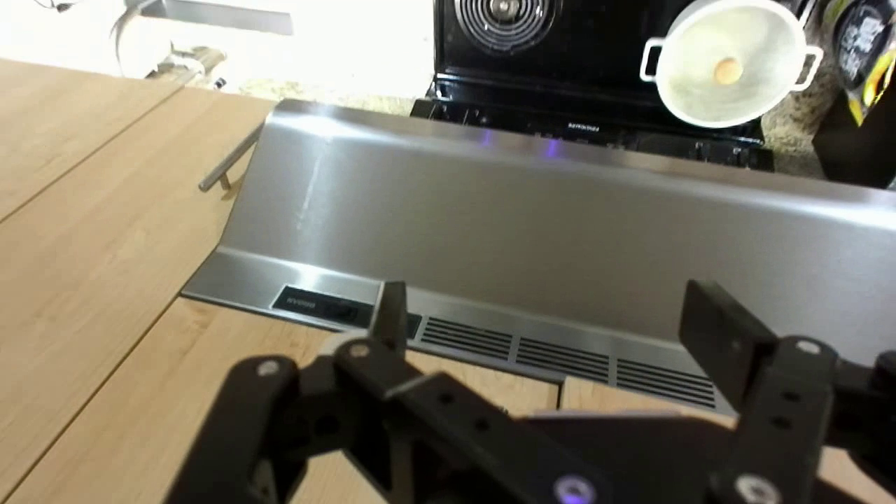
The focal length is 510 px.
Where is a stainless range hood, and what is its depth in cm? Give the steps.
Location: (546, 236)
Opposite edges: (530, 375), (567, 142)
Apparent size = sqrt((567 - 530)**2 + (375 - 142)**2) = 236 px
Physical size ~ 21.3 cm
Distance from the camera = focal length * physical size / apparent size = 510 * 21.3 / 236 = 46.0 cm
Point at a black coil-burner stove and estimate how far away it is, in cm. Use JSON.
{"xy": [536, 57], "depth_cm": 117.2}
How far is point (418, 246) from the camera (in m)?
0.50
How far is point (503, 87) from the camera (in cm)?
120.8
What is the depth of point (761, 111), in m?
1.00
